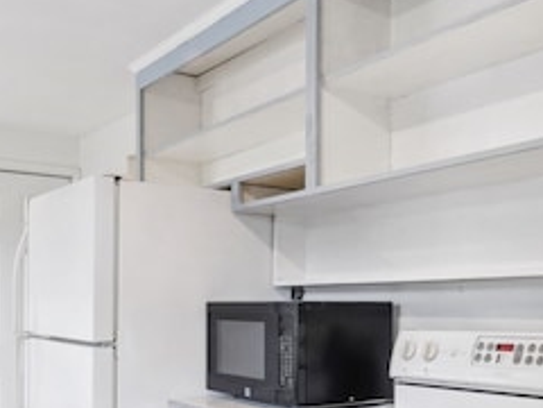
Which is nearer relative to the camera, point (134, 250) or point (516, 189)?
point (516, 189)

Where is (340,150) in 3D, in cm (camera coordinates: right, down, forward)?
(20, -14, 220)

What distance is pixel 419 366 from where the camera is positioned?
80.2 inches

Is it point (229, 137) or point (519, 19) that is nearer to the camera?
point (519, 19)

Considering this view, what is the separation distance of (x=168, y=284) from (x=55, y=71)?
1.39 meters

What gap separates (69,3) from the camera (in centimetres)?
268

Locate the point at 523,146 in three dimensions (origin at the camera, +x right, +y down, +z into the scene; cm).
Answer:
(54, -12, 165)

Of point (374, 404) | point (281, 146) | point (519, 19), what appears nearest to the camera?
point (519, 19)

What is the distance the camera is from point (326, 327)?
2.18 metres

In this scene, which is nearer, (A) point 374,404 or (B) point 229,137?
(A) point 374,404

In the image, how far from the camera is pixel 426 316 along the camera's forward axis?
7.33ft

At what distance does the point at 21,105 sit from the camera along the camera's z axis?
3.99 m

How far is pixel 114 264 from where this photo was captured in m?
2.41

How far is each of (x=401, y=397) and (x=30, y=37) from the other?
6.55 ft

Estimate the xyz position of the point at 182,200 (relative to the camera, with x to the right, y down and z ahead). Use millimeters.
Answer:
(-305, -3, 2567)

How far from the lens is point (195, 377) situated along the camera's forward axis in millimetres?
2513

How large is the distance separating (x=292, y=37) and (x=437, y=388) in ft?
4.57

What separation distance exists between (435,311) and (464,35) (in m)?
0.80

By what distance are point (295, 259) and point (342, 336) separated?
546 millimetres

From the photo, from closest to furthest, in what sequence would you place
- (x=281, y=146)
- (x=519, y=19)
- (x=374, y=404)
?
(x=519, y=19) → (x=374, y=404) → (x=281, y=146)

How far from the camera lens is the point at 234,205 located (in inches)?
103

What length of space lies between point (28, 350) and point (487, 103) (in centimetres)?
192

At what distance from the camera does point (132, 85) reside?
11.9ft
